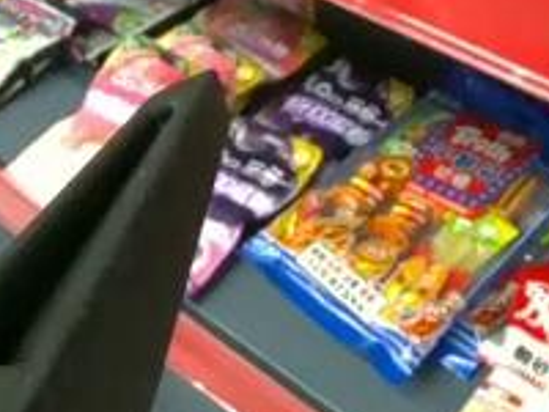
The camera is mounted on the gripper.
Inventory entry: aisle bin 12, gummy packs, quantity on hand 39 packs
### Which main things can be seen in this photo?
Packaged snack bags, a store shelf, a black gripper finger

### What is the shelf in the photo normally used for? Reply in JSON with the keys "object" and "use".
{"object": "shelf", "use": "holding and displaying goods"}

### What distance is there between the candy bags located at (404, 204) and point (462, 245), in mm?
57 millimetres

### does the candy bags located at (404, 204) exceed 900 millimetres in distance from the camera
nope

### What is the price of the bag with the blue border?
Can't tell from the photo

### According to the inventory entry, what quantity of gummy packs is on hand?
39 packs

